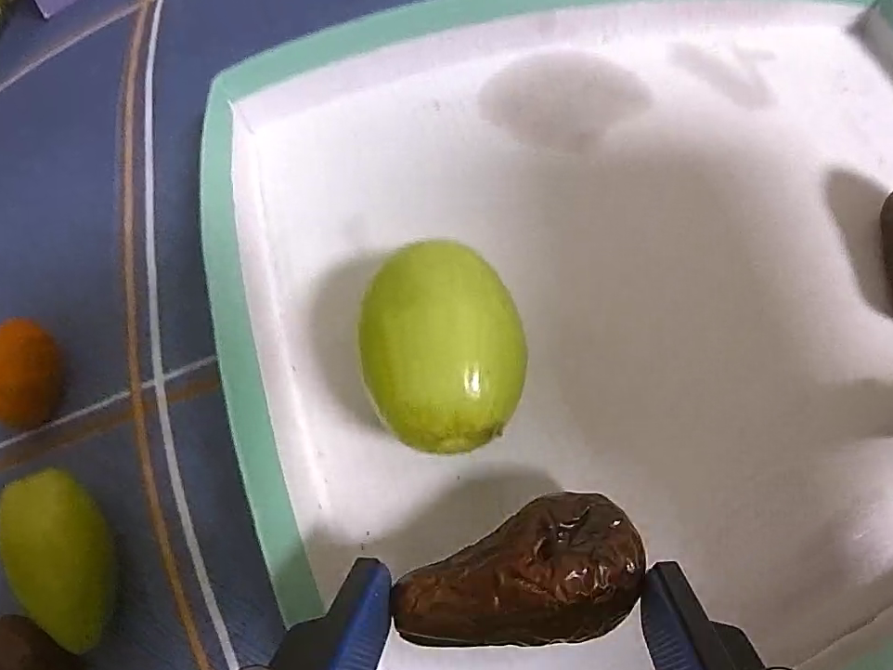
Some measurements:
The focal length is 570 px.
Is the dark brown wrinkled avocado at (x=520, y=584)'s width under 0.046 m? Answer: Yes
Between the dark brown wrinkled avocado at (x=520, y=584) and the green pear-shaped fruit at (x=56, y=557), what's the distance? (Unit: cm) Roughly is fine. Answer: 12 cm
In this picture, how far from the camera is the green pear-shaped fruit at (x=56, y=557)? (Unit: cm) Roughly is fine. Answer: 11 cm
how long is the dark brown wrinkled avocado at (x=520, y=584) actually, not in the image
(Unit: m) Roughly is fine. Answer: 0.05 m
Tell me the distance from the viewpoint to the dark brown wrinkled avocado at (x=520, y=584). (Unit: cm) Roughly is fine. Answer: 11 cm
